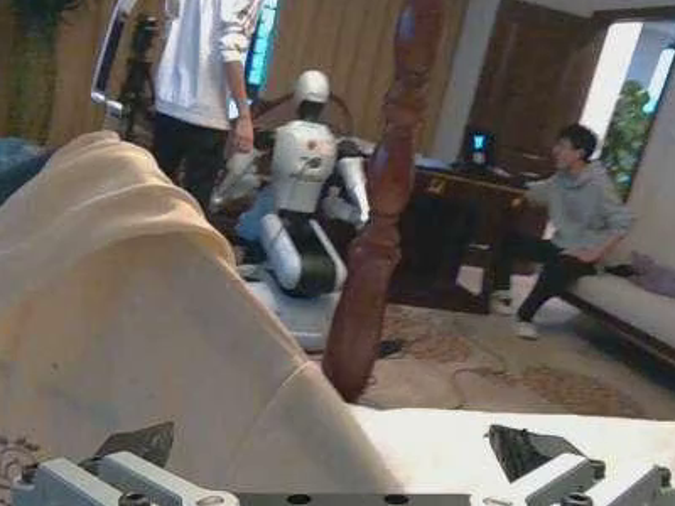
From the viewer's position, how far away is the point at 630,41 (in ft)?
15.885

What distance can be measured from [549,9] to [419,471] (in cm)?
489.6

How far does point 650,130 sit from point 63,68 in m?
3.982

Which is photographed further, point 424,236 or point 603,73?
point 603,73

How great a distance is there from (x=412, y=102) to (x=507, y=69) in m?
4.287

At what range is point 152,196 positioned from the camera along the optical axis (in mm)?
310

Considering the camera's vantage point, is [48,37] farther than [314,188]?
Yes

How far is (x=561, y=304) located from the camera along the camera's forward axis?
14.714 feet

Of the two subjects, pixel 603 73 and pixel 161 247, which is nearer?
pixel 161 247

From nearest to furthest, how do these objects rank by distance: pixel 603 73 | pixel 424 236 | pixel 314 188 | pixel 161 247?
pixel 161 247
pixel 314 188
pixel 424 236
pixel 603 73

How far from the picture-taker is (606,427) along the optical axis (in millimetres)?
1158

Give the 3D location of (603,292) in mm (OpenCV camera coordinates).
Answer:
(1478, 227, 3765)

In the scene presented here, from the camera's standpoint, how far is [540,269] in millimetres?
4321

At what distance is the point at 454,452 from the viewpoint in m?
0.926

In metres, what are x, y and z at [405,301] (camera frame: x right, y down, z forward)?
(0.394, 0.288, 3.912)

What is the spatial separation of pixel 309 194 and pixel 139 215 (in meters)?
2.603

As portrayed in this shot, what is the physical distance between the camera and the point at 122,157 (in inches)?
13.00

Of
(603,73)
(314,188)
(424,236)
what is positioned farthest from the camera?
(603,73)

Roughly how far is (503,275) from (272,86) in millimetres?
2266

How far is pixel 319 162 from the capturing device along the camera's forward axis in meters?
2.855

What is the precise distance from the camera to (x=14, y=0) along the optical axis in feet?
13.379

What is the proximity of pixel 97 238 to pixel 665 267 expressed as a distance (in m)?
4.284

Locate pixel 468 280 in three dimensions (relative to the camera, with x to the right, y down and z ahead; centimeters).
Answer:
(87.1, 19.3, 450.5)
